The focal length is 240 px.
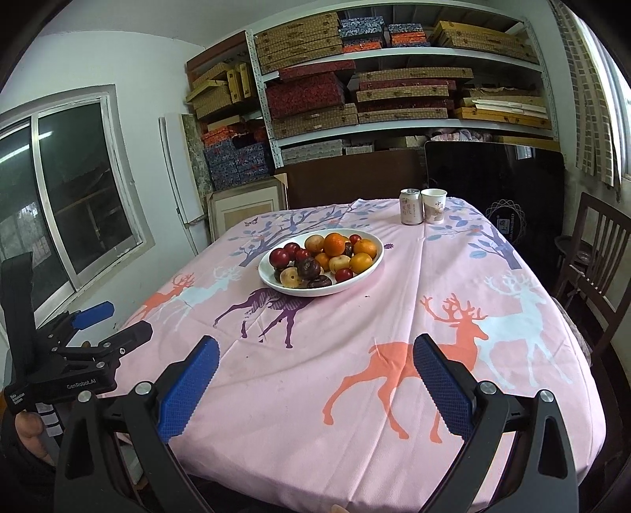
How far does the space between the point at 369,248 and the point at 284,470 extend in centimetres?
40.0

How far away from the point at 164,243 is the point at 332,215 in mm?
1220

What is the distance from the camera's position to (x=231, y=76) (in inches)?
49.49

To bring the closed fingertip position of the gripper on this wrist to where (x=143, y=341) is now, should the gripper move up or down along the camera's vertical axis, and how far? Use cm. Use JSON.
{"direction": "down", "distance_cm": 2.4}

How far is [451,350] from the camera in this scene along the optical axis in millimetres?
259

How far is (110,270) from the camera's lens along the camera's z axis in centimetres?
103.1

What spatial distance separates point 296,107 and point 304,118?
0.321 ft

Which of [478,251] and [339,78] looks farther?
[339,78]

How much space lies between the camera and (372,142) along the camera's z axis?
4.548ft

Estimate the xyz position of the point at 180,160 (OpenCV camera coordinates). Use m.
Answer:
(-0.978, -0.779, 1.419)

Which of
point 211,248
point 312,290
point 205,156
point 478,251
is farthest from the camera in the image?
point 205,156

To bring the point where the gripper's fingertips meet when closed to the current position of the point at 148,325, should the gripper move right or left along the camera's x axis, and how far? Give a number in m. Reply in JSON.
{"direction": "left", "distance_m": 0.146}

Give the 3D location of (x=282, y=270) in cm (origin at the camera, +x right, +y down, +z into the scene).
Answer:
(-6.9, 0.3, 47.9)

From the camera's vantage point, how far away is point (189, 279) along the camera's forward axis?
58.4 centimetres

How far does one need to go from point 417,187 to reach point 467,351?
1.242m

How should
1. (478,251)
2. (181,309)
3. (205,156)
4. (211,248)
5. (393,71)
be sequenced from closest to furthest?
(478,251)
(181,309)
(211,248)
(393,71)
(205,156)

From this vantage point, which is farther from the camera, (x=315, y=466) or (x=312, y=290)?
(x=312, y=290)

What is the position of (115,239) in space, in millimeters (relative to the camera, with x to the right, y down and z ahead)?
(-1251, -182, 1117)

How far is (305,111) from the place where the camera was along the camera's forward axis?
3.950ft

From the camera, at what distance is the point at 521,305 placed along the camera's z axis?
272 mm

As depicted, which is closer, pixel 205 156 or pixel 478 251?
pixel 478 251

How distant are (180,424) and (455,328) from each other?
329 millimetres

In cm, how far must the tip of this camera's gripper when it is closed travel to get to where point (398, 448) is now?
15.5

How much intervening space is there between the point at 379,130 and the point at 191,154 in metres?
1.335

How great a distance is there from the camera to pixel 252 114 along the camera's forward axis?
1.696 m

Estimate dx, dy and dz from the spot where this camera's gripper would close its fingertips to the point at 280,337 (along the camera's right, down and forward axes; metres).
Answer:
(-0.056, 0.068, 0.227)

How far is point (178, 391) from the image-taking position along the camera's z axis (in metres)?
0.069
